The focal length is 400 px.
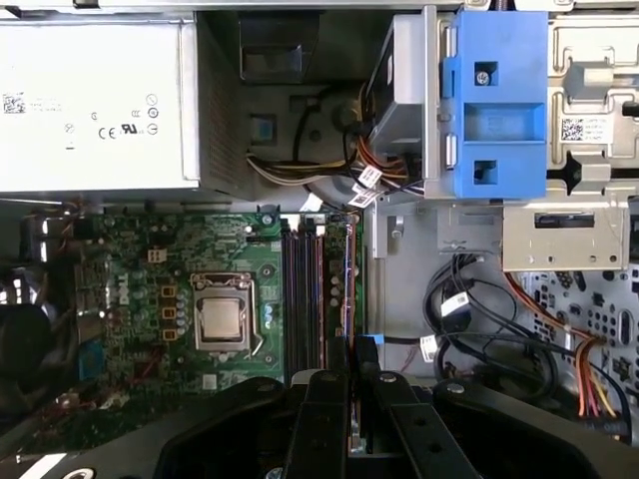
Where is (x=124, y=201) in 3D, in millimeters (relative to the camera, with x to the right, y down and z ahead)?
(-163, -36, 326)

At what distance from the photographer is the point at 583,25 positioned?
0.591ft

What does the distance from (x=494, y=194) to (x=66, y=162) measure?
19.9 cm

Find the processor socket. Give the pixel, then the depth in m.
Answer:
(223, 319), 0.329 m

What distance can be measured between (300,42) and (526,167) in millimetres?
118

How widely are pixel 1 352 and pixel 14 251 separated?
0.233ft

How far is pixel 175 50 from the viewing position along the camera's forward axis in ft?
0.596

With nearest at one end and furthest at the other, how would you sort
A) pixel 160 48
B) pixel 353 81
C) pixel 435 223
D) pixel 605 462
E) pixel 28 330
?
pixel 605 462 < pixel 160 48 < pixel 28 330 < pixel 353 81 < pixel 435 223

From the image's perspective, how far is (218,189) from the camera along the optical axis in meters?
0.220

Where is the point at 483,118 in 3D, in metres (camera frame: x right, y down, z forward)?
(0.075, -0.057, 0.179)

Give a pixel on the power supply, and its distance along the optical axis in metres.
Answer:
[89,101], 0.183 metres

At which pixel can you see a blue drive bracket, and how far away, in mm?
(495,109), 179 mm

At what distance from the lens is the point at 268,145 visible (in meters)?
0.334

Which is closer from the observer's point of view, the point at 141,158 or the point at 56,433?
the point at 141,158

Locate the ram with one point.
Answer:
(349, 279)

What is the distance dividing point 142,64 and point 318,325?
222 mm

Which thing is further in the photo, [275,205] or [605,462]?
[275,205]

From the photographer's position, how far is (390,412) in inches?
3.73

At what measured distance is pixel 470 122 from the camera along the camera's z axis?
0.179 m

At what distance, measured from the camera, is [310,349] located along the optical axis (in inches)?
12.87

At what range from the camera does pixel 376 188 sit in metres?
0.328
